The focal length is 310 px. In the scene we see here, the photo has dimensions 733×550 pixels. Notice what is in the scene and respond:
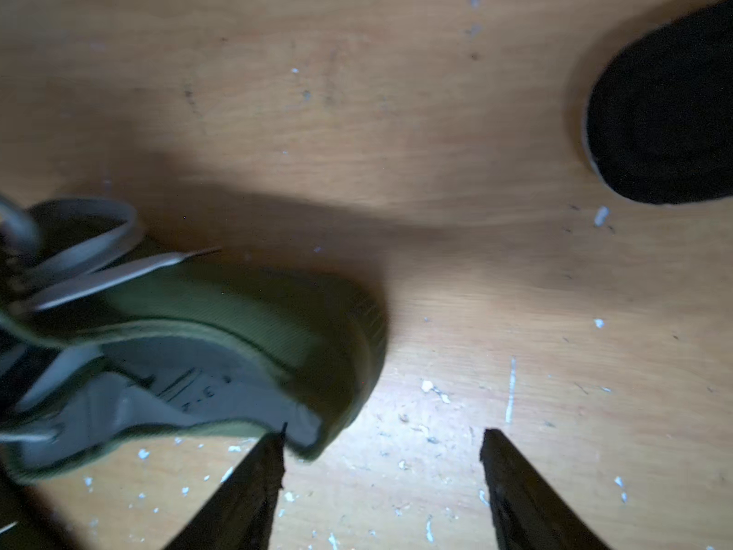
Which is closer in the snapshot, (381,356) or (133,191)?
(381,356)

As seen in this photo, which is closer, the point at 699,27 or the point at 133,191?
the point at 699,27

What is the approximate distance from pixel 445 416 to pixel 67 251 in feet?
0.627

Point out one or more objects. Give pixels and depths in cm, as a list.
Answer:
- shoe (224, 304): 12.7 cm

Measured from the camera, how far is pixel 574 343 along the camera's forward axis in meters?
0.141

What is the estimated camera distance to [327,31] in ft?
0.513

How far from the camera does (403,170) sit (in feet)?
0.504

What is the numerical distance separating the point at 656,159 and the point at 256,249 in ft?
0.631

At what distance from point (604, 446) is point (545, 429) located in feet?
0.083

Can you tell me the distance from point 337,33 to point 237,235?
11.4 cm

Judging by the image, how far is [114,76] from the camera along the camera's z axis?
0.645ft

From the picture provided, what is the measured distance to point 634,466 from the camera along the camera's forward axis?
0.456ft

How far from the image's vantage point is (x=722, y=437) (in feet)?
0.421

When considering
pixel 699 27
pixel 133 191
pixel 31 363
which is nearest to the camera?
pixel 699 27

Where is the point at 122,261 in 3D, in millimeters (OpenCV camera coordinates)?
(-116, -6, 148)

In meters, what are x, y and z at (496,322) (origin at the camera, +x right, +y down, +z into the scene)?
(0.064, 0.022, 0.149)

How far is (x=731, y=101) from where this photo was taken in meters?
0.111

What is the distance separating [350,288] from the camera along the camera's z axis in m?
0.160
